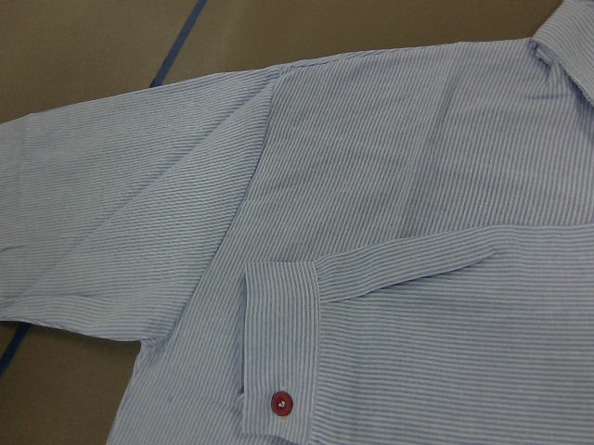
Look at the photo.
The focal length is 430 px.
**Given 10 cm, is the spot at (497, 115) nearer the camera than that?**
no

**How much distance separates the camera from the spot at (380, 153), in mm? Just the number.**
288

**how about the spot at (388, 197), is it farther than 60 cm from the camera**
no

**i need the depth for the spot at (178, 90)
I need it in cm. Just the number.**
35.2

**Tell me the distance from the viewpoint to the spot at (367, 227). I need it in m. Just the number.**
0.272

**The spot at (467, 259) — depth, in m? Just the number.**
0.250

